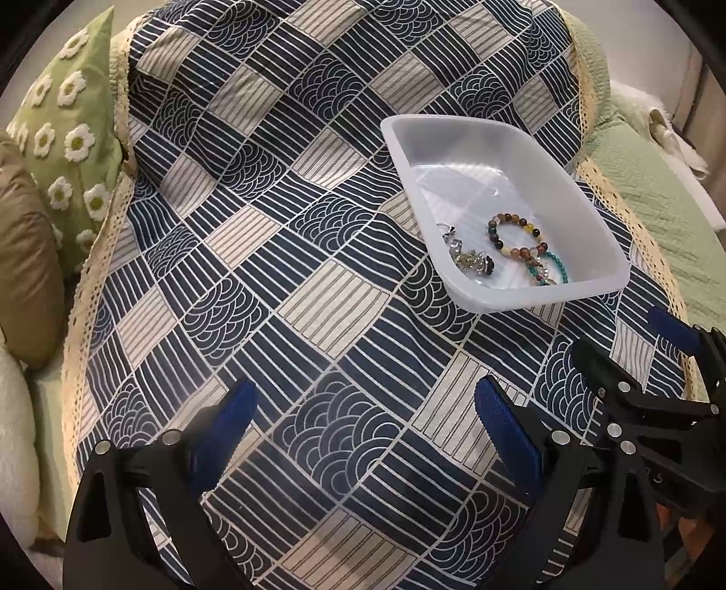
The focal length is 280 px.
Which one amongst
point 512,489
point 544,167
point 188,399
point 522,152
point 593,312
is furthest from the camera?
point 522,152

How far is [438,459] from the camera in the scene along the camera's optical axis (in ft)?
0.553

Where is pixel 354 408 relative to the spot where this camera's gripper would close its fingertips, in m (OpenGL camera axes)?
(-0.005, -0.042, -0.060)

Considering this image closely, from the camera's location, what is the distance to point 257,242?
27.9 centimetres

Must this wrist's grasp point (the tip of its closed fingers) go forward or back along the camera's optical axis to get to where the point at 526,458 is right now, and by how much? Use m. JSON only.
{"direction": "back", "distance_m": 0.067}

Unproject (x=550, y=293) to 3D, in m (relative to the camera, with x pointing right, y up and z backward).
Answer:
(0.128, 0.006, -0.159)

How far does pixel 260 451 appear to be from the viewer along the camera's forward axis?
0.568ft

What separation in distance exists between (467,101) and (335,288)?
306mm

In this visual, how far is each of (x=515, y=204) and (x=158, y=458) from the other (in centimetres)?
39.3

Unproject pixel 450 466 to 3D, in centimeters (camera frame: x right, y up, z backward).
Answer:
(6.3, -11.6, -16.6)

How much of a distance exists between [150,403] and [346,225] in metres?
0.264

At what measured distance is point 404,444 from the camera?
0.576 ft

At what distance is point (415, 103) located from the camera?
29.1cm

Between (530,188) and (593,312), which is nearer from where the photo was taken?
(593,312)

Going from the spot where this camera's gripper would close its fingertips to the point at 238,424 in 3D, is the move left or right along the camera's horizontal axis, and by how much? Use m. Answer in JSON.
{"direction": "left", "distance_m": 0.046}

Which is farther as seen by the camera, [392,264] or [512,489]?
[392,264]

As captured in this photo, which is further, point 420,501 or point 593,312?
point 593,312

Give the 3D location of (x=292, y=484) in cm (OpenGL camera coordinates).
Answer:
(-4.9, -12.9, -16.2)

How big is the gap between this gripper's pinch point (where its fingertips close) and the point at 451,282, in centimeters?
8.0

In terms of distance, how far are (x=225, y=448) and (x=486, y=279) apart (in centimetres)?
24.6

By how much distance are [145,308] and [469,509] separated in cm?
35.5

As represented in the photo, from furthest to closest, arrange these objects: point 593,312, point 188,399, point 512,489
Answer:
point 593,312, point 188,399, point 512,489

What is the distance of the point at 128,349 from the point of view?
0.699 ft

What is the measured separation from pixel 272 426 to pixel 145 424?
0.421 feet

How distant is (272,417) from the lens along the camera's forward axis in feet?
0.613

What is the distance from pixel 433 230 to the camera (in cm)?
18.8

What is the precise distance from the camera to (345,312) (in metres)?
0.232
